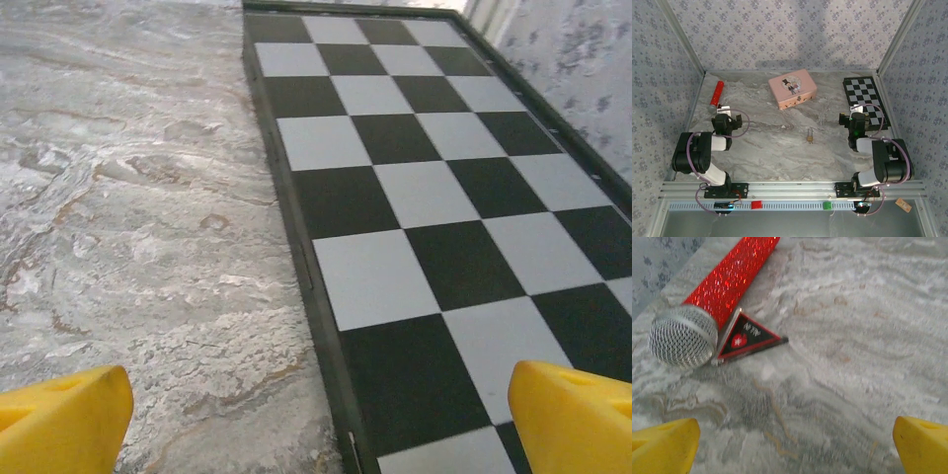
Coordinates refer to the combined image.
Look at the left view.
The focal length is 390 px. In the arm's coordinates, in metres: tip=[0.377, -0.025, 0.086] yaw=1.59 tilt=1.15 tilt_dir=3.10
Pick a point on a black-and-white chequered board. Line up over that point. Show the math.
Black-and-white chequered board: pixel (434, 197)
Spot straight below the gripper: (297, 448)
Gap right in the picture ~ 0.057 m
Gap up in the picture ~ 0.096 m
Picture right, in the arm's axes = (cos(yaw), sin(yaw)) = (cos(1.59), sin(1.59)) = (-0.019, 1.000)
Picture up, in the arm's axes = (-sin(yaw), cos(yaw)) = (-1.000, -0.019)
Move = gap right * picture right + gap up * picture up = 0.057 * (-0.019, 1.000) + 0.096 * (-1.000, -0.019) = (-0.097, 0.055) m
Goal = tip + move = (0.377, -0.025) + (-0.097, 0.055) = (0.280, 0.030) m
Distance to move = sqrt((-0.097)**2 + 0.055**2) = 0.112 m
Lined up to begin with (within 0.02 m)? 0.112 >= 0.02, so no
